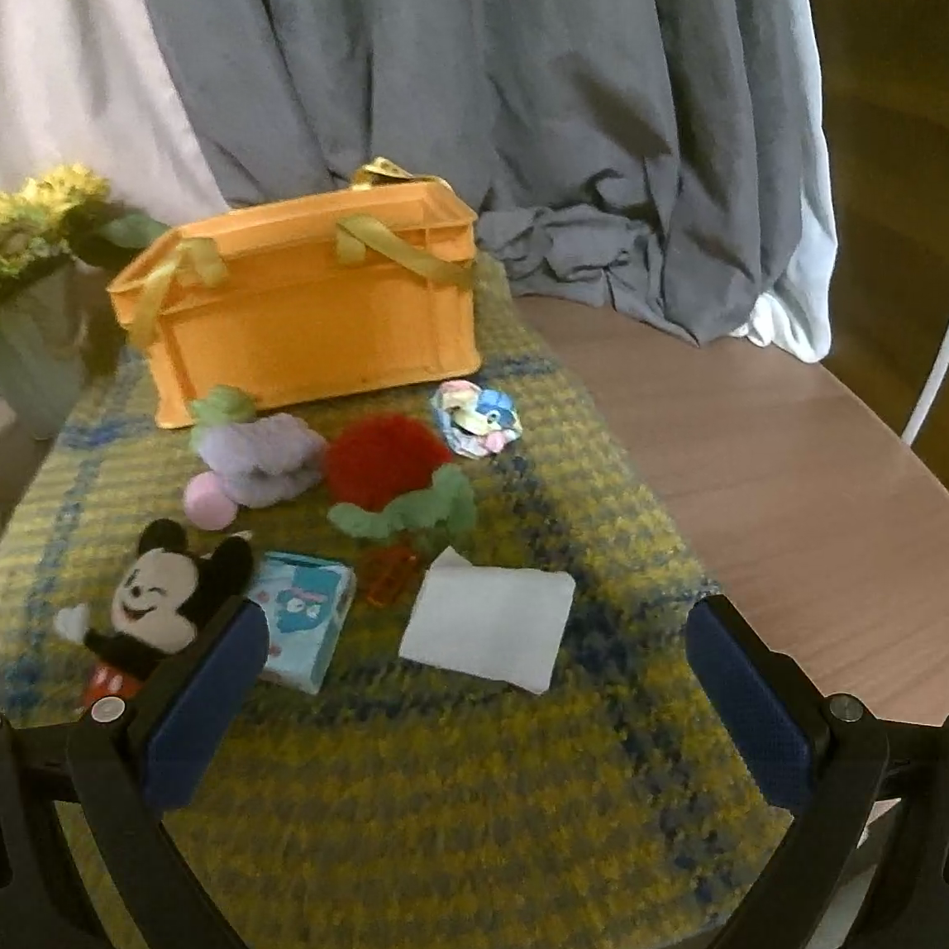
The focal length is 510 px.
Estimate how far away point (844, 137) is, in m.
0.34
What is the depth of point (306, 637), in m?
0.22
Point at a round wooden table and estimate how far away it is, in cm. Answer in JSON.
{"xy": [799, 460], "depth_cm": 35.5}
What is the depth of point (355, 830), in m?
0.17
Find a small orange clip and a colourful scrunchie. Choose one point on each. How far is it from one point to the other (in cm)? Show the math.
Small orange clip: pixel (390, 576), depth ~ 27.5 cm
Colourful scrunchie: pixel (477, 419), depth ~ 33.7 cm
Difference in the image plane ~ 10.3 cm
Depth difference = 33.7 - 27.5 = 6.2 cm
Total distance = sqrt(difference in the image plane**2 + depth difference**2) = sqrt(10.3**2 + 6.2**2) = 12.0 cm
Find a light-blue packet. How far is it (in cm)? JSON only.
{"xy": [303, 617], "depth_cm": 22.9}
